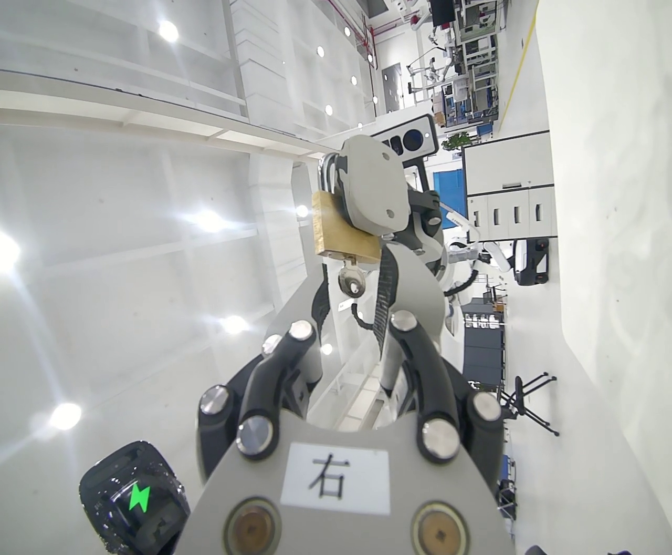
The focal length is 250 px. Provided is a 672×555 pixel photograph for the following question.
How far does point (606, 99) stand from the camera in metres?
0.233

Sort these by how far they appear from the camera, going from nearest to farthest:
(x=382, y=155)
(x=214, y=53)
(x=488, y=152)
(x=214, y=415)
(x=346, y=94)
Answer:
(x=214, y=415) → (x=382, y=155) → (x=488, y=152) → (x=214, y=53) → (x=346, y=94)

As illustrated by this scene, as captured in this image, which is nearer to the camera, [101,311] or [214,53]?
[101,311]

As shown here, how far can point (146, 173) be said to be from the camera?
10.057 ft

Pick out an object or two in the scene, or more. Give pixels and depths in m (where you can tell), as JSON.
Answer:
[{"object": "silver key", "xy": [351, 281]}, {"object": "brass padlock", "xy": [339, 231], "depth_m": 0.127}]

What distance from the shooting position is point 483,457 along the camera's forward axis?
61 millimetres

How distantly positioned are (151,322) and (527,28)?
598.8cm

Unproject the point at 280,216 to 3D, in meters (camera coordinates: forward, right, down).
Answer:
(4.251, -0.966, -0.763)

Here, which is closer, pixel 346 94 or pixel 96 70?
pixel 96 70

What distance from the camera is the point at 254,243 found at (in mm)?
4208

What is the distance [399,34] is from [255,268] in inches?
242.68

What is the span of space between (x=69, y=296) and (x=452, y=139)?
693.3cm

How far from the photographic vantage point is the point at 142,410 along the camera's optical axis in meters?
3.260

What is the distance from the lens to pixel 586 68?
0.262 m

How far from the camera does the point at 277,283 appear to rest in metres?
4.288

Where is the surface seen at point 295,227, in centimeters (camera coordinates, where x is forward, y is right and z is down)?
(450.7, -74.9, -62.0)

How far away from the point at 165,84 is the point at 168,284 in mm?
2697

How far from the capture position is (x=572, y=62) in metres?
0.296
